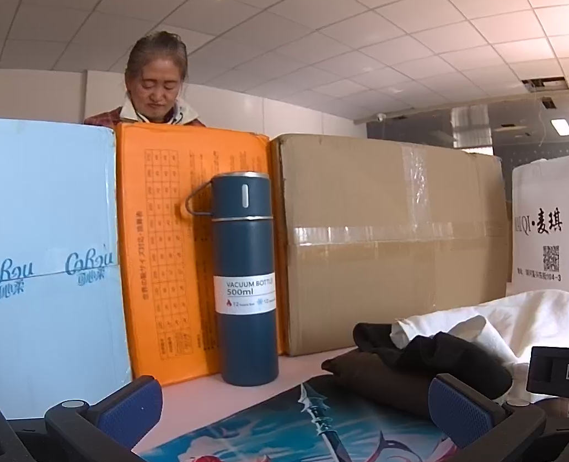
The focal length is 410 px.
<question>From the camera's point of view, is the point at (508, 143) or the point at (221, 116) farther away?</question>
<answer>Between the point at (221, 116) and the point at (508, 143), the one lying at greater depth is the point at (508, 143).</answer>
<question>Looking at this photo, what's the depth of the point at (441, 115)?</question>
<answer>The depth of the point at (441, 115) is 5.43 m.</answer>
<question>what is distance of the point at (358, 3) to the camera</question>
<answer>The camera sees the point at (358, 3) at a depth of 2.79 m.</answer>
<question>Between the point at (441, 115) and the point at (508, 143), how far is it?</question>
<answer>The Euclidean distance from the point at (508, 143) to the point at (441, 115) measures 1.10 m.</answer>
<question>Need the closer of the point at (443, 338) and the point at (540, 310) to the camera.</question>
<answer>When the point at (443, 338) and the point at (540, 310) are compared by distance to the camera, the closer is the point at (443, 338).</answer>
